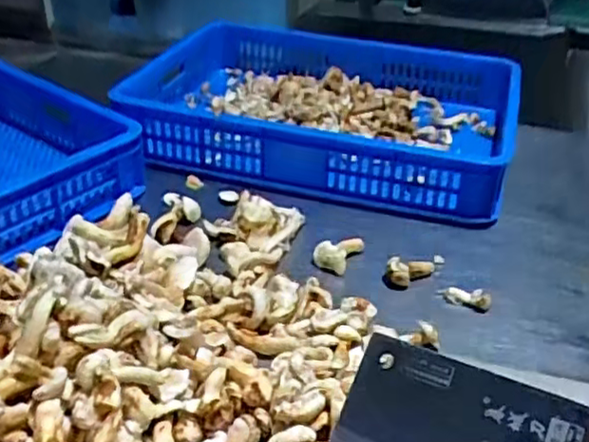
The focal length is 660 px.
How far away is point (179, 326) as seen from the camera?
2.109 ft

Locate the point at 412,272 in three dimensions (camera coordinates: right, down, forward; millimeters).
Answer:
(142, 61, 789)

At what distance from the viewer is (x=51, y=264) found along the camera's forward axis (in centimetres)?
71.3

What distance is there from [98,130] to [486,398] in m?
0.702

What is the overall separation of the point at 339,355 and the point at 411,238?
0.240 m

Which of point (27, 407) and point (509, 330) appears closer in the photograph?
point (27, 407)

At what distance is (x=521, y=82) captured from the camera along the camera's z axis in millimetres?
1115

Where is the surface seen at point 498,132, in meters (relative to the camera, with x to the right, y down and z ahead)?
(0.341, -0.148, 1.098)

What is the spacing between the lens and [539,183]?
1.002m

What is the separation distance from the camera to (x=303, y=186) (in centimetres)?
92.3

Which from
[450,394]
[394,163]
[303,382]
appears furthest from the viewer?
[394,163]

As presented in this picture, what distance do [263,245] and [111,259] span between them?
190mm

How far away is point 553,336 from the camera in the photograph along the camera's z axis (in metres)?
0.722

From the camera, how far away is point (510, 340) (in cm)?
71.4

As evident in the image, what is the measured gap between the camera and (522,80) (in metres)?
1.116

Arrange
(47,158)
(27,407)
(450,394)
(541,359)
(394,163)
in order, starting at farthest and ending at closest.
(47,158), (394,163), (541,359), (27,407), (450,394)

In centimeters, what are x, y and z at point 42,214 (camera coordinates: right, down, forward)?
(-30.8, -0.8, 82.4)

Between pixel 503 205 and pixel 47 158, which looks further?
pixel 47 158

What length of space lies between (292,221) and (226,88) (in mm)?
418

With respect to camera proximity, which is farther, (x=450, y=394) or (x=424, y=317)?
(x=424, y=317)

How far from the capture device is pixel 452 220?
896mm

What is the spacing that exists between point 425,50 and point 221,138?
414mm

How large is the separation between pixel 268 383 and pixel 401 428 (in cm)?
20.9
